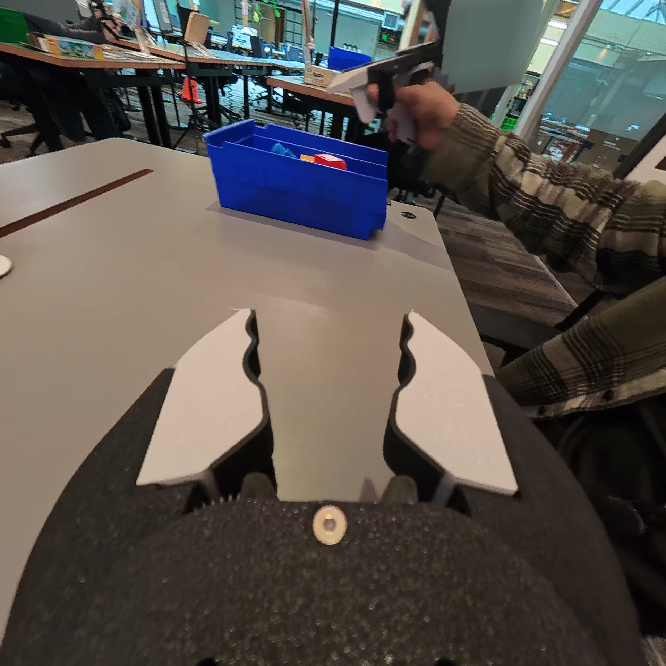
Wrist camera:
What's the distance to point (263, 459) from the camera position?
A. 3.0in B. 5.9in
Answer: A.
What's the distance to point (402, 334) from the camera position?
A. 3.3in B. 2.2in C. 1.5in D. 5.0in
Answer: D.
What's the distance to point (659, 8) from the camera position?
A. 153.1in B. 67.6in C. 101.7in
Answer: C.
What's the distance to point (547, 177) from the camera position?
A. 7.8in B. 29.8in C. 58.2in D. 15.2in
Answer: D.
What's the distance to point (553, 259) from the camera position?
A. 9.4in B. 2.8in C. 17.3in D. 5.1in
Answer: C.
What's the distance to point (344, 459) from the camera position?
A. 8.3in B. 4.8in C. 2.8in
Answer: A.
